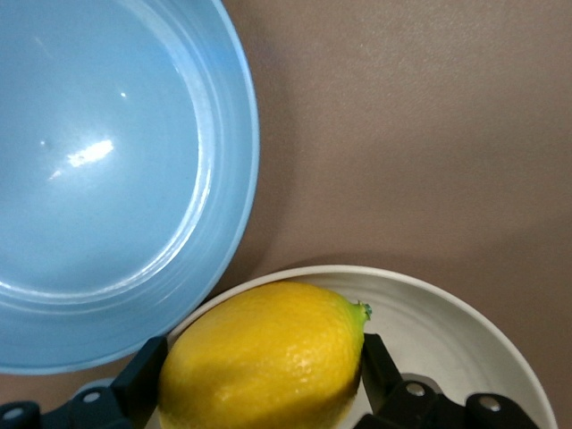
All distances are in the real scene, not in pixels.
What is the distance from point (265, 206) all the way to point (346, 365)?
78mm

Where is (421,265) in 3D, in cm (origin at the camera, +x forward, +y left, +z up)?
(16.8, -6.5, -2.4)

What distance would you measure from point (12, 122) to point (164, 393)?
13.8 centimetres

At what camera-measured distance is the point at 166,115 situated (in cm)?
15.5

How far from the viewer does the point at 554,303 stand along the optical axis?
0.168 meters

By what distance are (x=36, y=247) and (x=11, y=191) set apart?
0.028 meters

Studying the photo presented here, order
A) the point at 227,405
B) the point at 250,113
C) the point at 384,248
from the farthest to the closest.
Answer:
the point at 384,248
the point at 250,113
the point at 227,405

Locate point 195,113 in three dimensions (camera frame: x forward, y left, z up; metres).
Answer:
(0.154, 0.041, 0.046)

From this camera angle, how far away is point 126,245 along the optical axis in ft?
0.534

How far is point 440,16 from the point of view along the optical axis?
15.2cm

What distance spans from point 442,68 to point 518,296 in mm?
115

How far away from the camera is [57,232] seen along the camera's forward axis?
6.41 inches

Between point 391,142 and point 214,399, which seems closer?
point 214,399

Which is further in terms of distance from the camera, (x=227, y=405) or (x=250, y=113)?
(x=250, y=113)

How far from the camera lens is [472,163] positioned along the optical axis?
160 millimetres

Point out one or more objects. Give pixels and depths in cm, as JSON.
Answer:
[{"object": "cream plate", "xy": [447, 331], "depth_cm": 16.0}]

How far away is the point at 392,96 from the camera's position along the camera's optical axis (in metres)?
0.157

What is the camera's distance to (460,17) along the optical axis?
15.2cm
